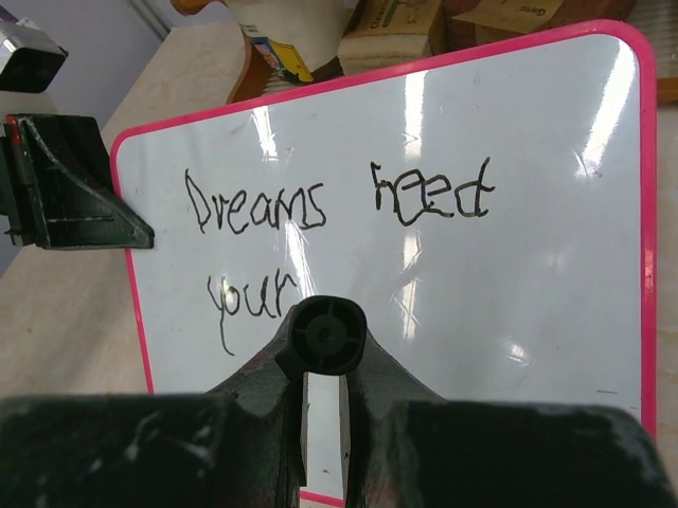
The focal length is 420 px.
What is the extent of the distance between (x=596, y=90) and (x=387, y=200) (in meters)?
0.112

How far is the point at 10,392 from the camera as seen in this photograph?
0.503m

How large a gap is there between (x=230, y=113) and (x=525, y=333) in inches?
8.82

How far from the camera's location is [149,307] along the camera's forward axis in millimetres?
331

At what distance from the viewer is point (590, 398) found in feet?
0.689

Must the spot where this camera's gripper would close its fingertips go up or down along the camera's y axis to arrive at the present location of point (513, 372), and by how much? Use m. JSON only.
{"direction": "down", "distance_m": 0.042}

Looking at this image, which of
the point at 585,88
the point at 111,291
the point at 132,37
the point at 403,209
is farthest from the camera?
the point at 132,37

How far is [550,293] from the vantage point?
20.9 centimetres

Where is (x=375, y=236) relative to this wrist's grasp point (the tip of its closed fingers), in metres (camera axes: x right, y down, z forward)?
(0.025, -0.032, 0.094)

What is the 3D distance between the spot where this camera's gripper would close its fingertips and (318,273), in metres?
0.114

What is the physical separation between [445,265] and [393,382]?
0.154 meters

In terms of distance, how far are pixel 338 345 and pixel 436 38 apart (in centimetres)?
42.4

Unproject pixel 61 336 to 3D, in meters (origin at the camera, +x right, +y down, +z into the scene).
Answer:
(-0.346, 0.098, 0.513)

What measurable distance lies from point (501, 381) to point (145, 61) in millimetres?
879

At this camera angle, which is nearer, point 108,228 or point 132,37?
point 108,228

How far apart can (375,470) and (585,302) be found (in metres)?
0.191

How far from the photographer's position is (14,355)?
53.1cm

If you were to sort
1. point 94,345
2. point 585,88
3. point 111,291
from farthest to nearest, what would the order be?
point 111,291, point 94,345, point 585,88

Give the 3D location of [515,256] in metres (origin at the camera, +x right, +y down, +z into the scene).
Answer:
(0.091, 0.000, 0.214)

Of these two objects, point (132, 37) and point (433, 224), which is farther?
point (132, 37)

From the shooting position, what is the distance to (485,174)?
0.701 feet

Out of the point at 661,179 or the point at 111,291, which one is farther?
the point at 111,291

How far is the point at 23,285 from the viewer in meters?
0.593

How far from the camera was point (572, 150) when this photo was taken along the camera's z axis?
0.196m

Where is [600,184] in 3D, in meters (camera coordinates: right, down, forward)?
(0.123, -0.034, 0.193)

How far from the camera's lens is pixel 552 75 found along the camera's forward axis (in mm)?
195

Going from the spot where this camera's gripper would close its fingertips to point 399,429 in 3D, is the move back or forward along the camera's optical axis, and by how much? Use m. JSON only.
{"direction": "back", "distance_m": 0.110}
